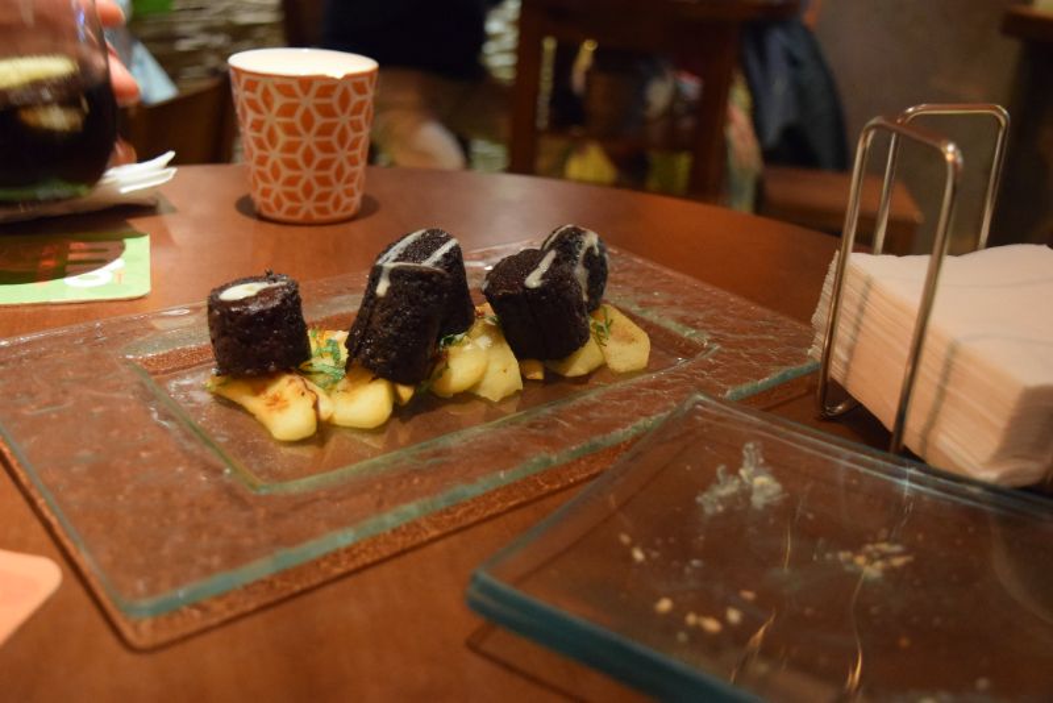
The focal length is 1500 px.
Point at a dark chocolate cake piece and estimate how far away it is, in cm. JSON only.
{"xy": [411, 306], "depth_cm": 59.9}
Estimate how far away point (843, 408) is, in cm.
62.4
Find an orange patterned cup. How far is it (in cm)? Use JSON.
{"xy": [304, 130], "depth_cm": 79.1}
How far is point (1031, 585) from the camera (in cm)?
51.6
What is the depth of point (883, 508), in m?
0.55
